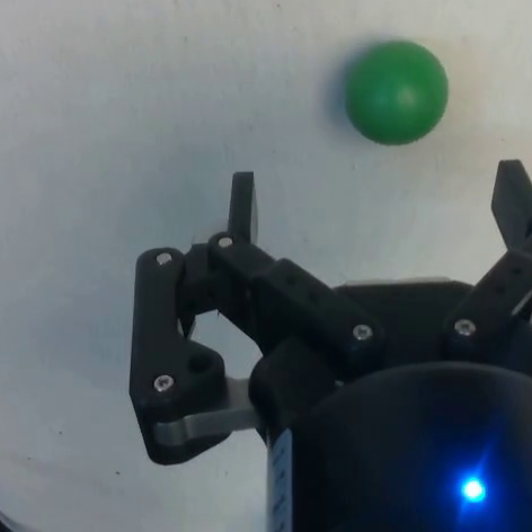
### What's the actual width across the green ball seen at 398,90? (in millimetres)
43 millimetres

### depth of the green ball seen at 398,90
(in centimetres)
Depth: 27.7 centimetres.

